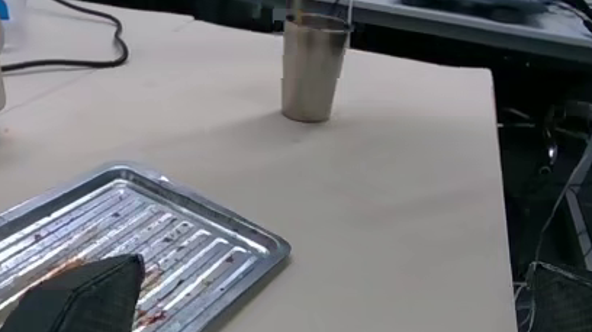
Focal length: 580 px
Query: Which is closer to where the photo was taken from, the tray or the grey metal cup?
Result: the tray
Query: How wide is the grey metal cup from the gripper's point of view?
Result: 5.2 cm
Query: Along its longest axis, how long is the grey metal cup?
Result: 9.4 cm
